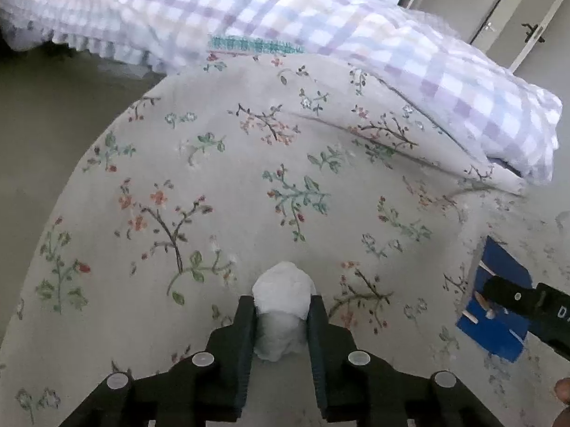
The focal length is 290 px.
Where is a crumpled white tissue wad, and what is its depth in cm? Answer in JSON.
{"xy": [283, 297], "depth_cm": 11.1}
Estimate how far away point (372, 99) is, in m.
0.212
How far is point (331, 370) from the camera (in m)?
0.076
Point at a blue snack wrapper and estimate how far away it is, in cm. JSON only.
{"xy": [498, 337], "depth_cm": 15.3}
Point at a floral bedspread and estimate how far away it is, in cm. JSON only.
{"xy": [217, 179], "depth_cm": 16.3}
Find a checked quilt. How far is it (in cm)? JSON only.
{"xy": [245, 12], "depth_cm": 26.0}
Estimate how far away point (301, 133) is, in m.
0.210
